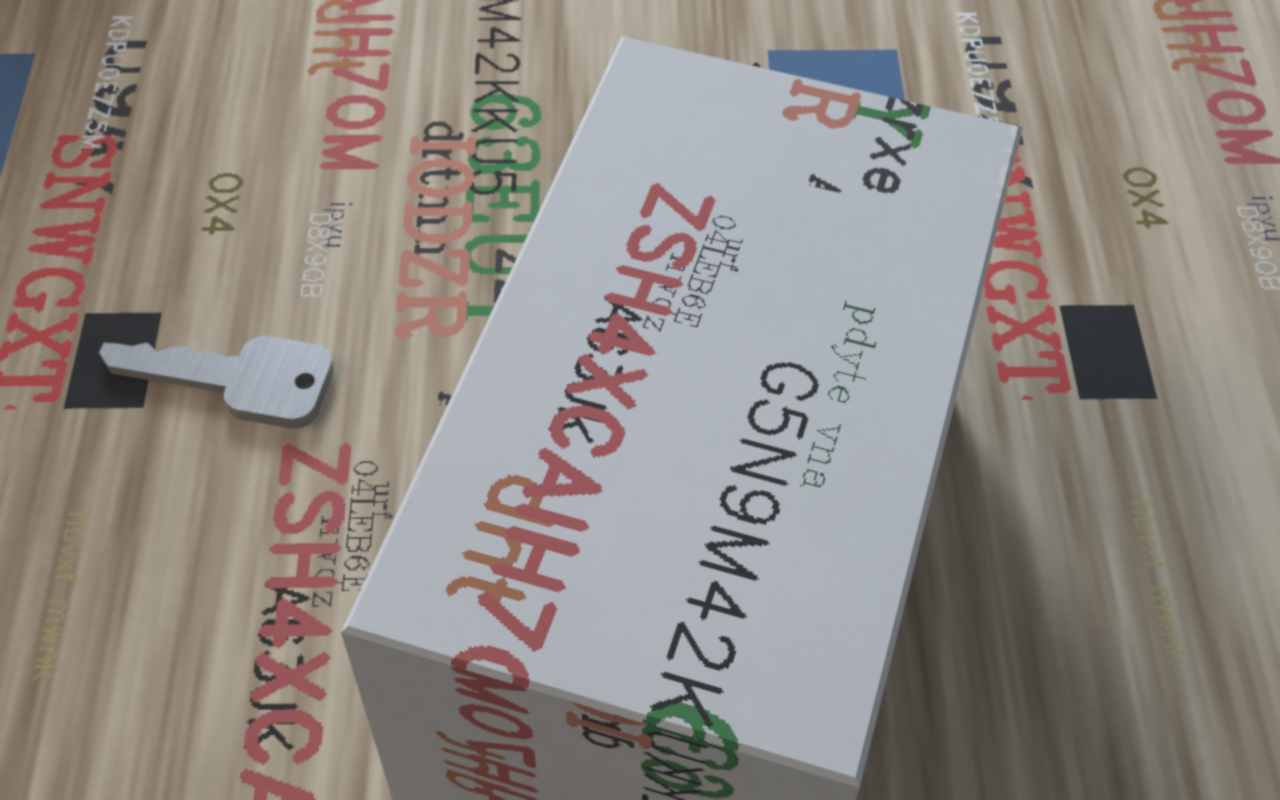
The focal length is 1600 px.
[request] Let me know the depth of the key at (241, 378). (Unit: cm) Roughly is fine.
[reply] About 31 centimeters.
[request] Is the box at (688, 450) in excess of 40 centimeters from the lens? Reply YES or NO.
[reply] NO.
[request] From where the camera is, is the point at (336, 81) the more distant one compared to the point at (882, 158)? Reply YES or NO.
[reply] YES.
[request] Given the point at (863, 795) and the point at (617, 584), return the one farther from the camera.
[reply] The point at (863, 795).
[request] Which is nearer in depth, the point at (450, 371) or the point at (757, 398)?
[reply] The point at (757, 398).
[request] How far apart, point to point, are the box at (688, 450) and the point at (617, 584)? (Unit: cm) Roughly is fine.
[reply] About 2 centimeters.
[request] What's the depth to the point at (968, 267)? (Unit: cm) Roughly is fine.
[reply] About 24 centimeters.
